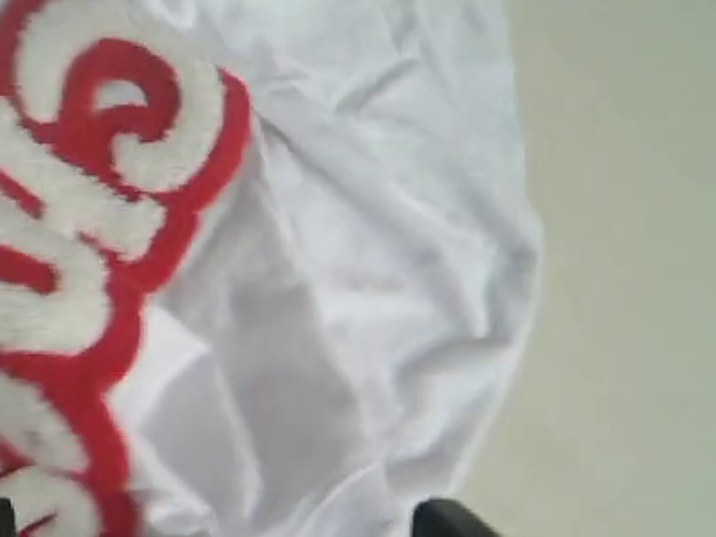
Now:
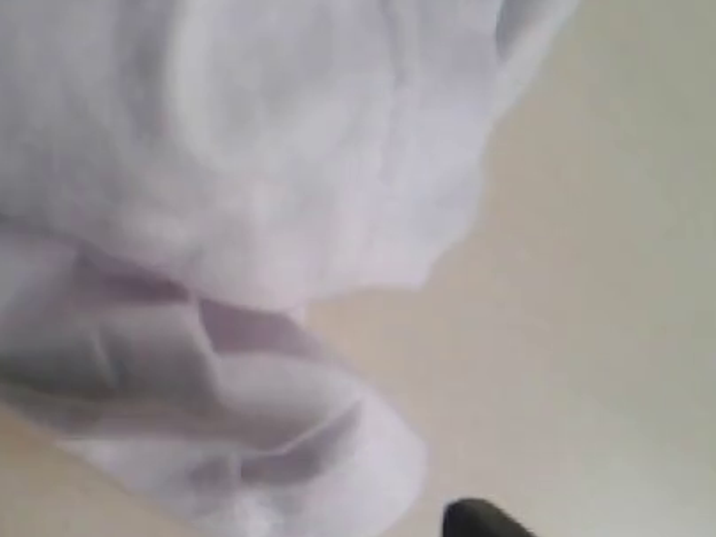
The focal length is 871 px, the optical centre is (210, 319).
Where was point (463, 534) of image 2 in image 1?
on the gripper
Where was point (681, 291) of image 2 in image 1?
out of view
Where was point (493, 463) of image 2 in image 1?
out of view
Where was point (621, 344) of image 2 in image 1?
out of view
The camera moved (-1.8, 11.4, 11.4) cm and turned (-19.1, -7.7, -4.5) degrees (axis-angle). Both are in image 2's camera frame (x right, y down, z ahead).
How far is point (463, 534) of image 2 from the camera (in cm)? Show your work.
Match in image 1: it moves with the camera, so can't triangulate
Depth ≈ 10.4 cm
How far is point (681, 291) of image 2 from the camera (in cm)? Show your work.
Match in image 1: out of view, so can't triangulate
Depth ≈ 18.4 cm
